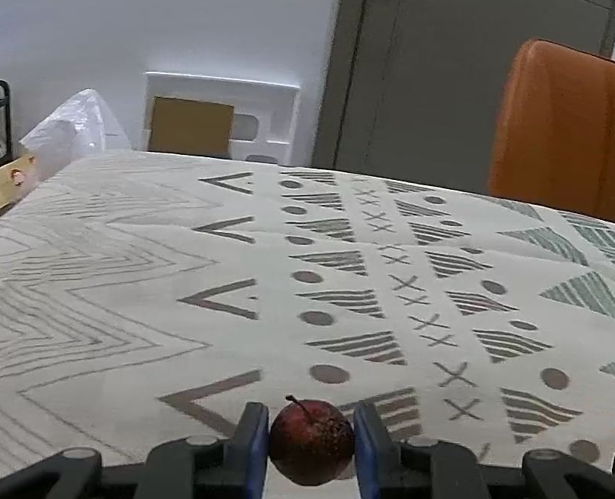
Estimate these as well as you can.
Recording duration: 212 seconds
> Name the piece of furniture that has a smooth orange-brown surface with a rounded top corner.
A chair, with its back visible
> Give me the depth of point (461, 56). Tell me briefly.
Roughly 1.583 metres.
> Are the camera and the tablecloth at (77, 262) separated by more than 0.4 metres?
No.
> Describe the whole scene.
A gripper with two bluish fingers is positioned around a small dark red fruit on a table covered with a pale, geometric-patterned cloth. An orange-brown chair back stands at the right, and a crumpled translucent plastic bag is at the left. Behind the table are a pale wall, a white panel-like object with a brown rectangle in front of it, and a large grey surface.
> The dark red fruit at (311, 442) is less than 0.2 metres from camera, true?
Yes.
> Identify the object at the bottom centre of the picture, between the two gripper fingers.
A small dark red fruit with a stem
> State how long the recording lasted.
212 seconds
